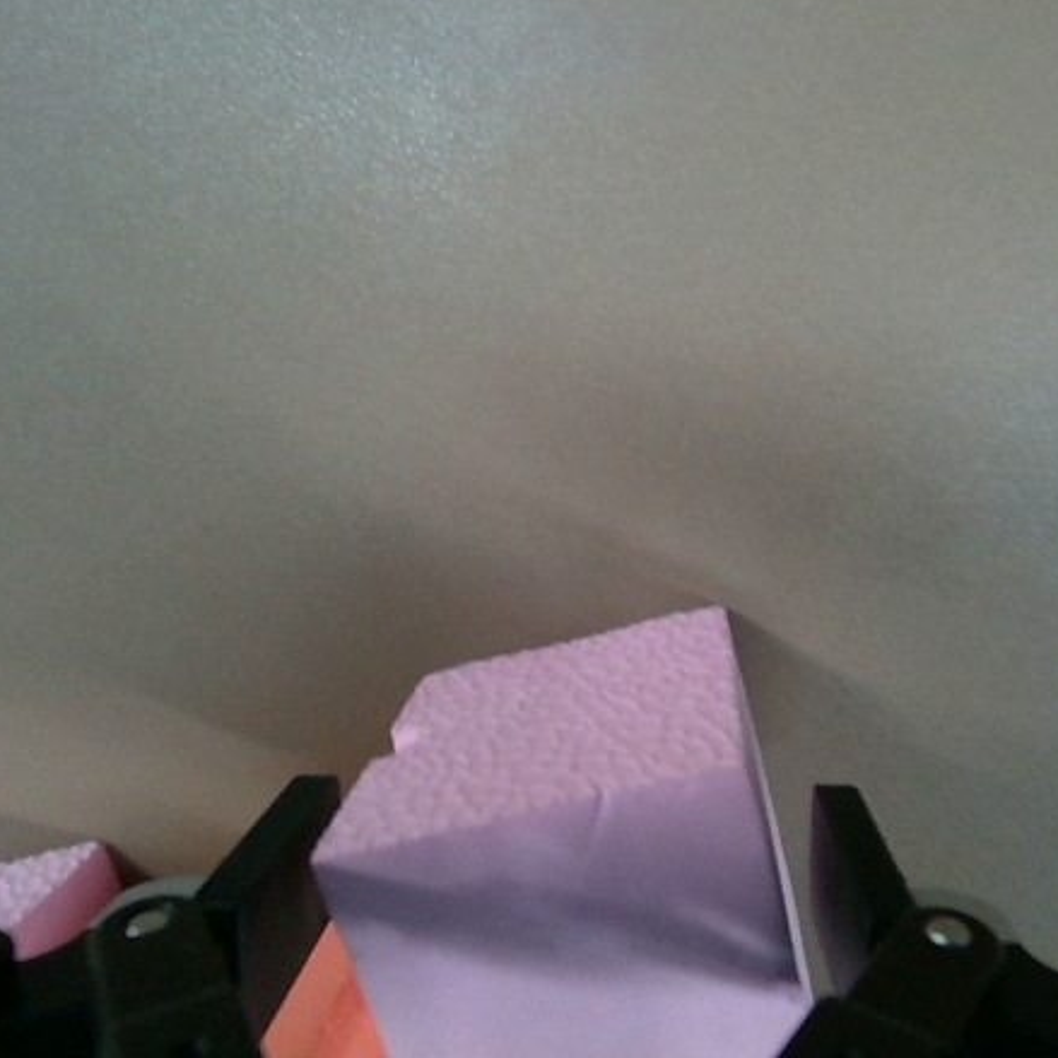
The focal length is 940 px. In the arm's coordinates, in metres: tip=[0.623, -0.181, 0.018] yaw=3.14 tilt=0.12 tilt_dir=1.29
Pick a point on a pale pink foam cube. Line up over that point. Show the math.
Pale pink foam cube: pixel (579, 842)
Going straight down, the gripper lands at: (575, 843)
Error right in the image ≈ 0.005 m
Error up in the image ≈ 0.025 m
Image right, in the arm's axes = (cos(yaw), sin(yaw)) = (cos(3.14), sin(3.14)) = (-1.000, 0.002)
Image up, in the arm's axes = (-sin(yaw), cos(yaw)) = (-0.002, -1.000)
Move = error right × image right + error up × image up = 0.005 × (-1.000, 0.002) + 0.025 × (-0.002, -1.000) = (-0.005, -0.025) m
Target = tip + move = (0.623, -0.181) + (-0.005, -0.025) = (0.618, -0.206) m
Distance to move = √((-0.005)² + (-0.025)²) = 0.025 m
Lined up before moving (within 0.02 m)? 0.025 ≥ 0.02, so no
